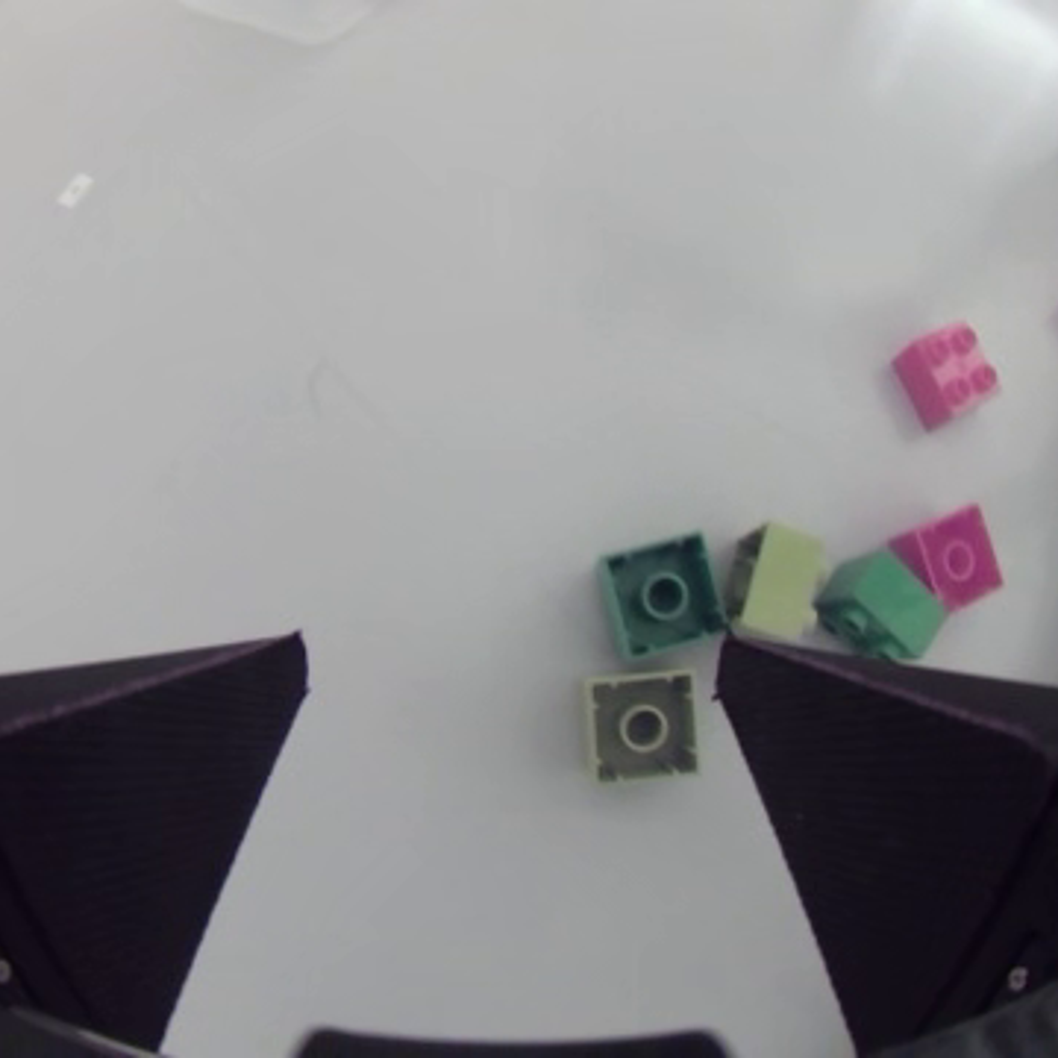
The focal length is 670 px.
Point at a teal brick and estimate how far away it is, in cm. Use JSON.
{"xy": [659, 577], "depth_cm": 18.5}
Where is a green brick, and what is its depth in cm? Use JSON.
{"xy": [880, 612], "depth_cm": 17.2}
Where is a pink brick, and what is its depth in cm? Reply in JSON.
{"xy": [944, 371], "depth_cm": 20.3}
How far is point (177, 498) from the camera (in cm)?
21.8
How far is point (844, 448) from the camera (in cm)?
21.7
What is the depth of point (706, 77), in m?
0.262
